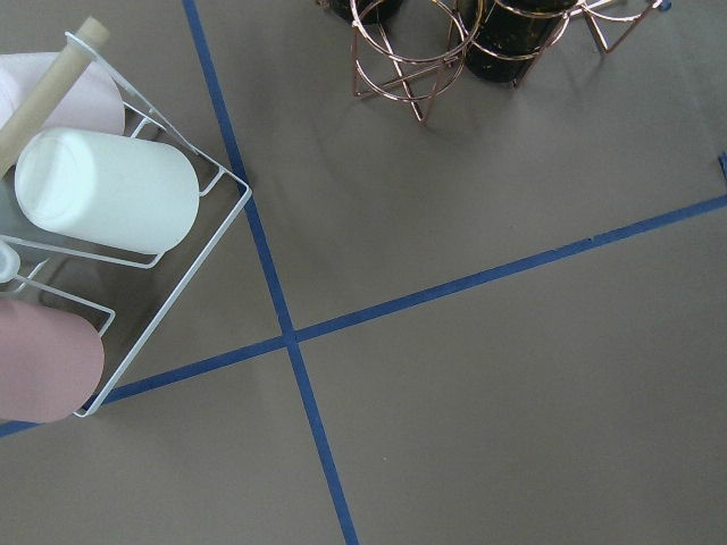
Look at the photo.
Say the depth of the cup rack at column 217, row 235. About 43.7 cm
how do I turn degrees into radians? Multiply the degrees by pi and divide by 180.
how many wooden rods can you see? just one
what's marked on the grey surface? Straight blue lines run across it and cross each other.
What is the distance between the camera and the spot at column 359, row 91? About 45.4 cm
Depth estimate for the spot at column 399, row 330, please. About 43.8 cm
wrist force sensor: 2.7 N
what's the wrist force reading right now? The wrist force sensor reads 2.7 N.
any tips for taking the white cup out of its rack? grip gently, ease clear of wires
